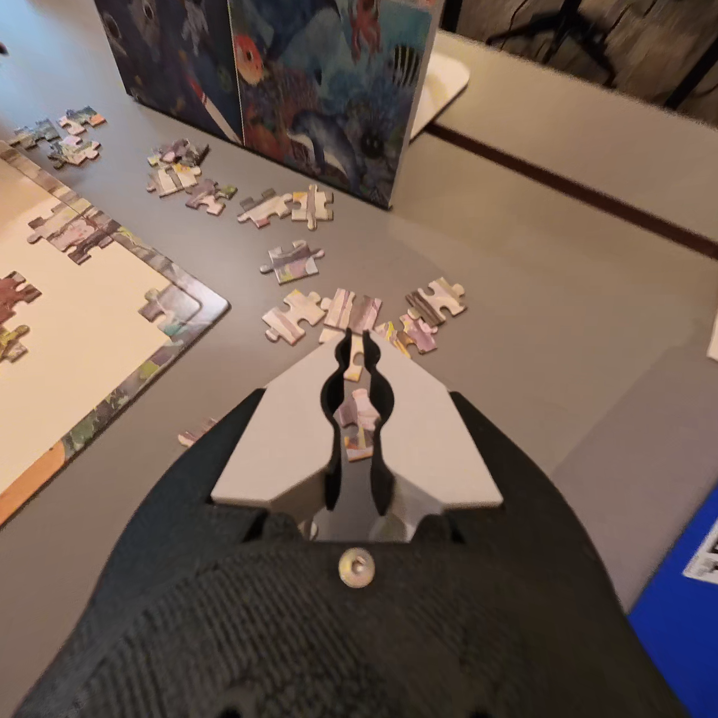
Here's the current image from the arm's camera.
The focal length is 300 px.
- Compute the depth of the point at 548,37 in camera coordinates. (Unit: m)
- 1.664 m
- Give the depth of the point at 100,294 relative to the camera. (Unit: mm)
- 219 mm
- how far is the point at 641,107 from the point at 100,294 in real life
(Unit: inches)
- 21.1 in
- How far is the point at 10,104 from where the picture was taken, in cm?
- 30.3 cm
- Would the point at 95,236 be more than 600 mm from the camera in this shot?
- no
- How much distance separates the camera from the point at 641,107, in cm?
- 31.3 cm
